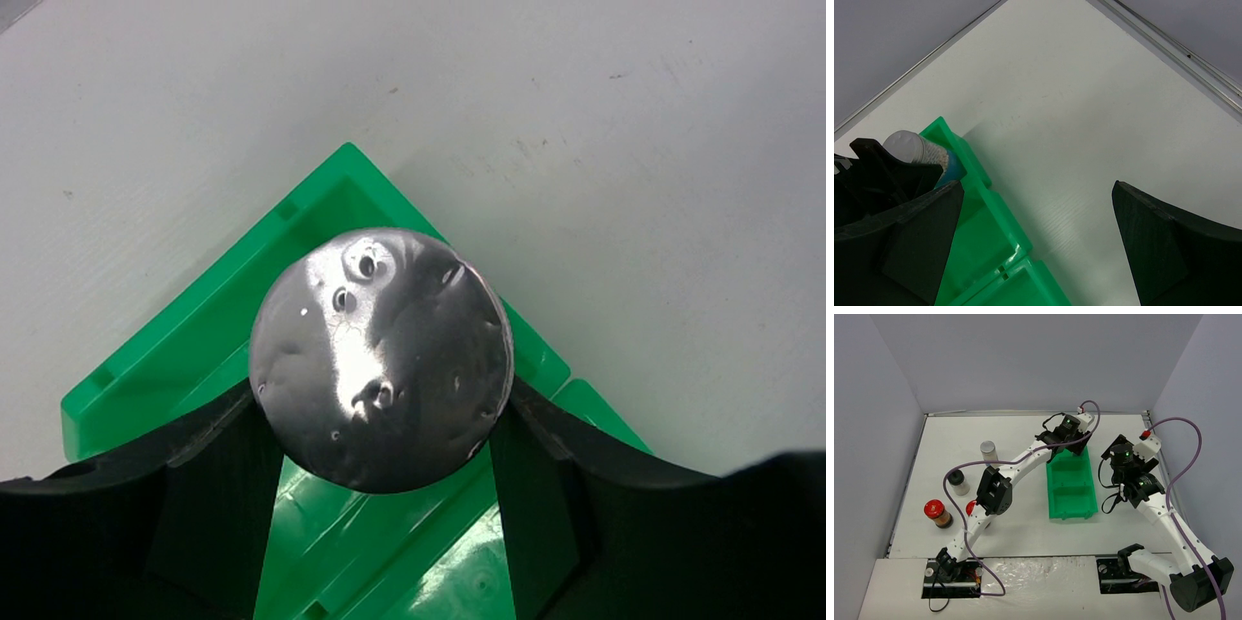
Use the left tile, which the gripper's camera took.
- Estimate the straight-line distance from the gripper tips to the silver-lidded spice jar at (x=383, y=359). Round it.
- 5 centimeters
